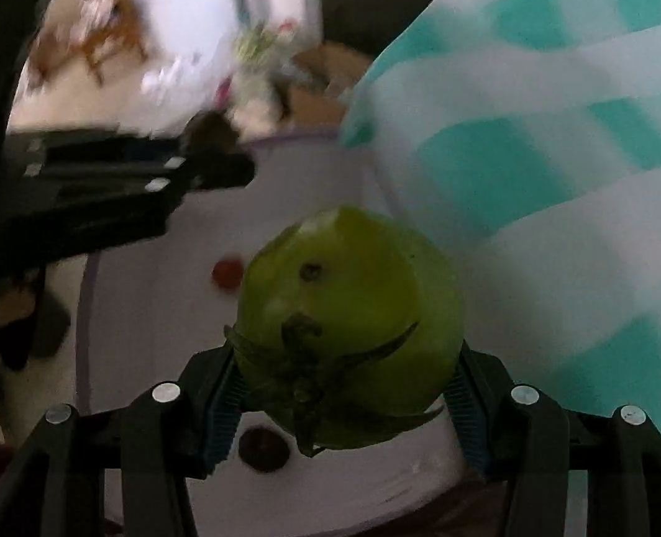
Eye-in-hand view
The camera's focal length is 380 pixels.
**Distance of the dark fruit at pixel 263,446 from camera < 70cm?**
yes

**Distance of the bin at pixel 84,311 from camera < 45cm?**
yes

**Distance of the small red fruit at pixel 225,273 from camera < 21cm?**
no

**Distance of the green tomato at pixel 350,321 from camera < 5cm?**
no

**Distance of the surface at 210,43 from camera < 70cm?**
no

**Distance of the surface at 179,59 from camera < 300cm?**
yes

